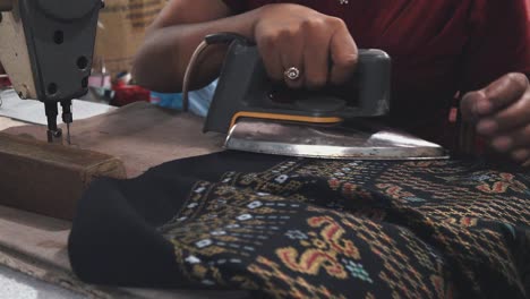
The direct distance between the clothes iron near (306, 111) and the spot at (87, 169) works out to 24.0 centimetres.
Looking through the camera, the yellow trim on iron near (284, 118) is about 87.3 centimetres away.
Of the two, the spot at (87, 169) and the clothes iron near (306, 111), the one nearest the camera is the spot at (87, 169).
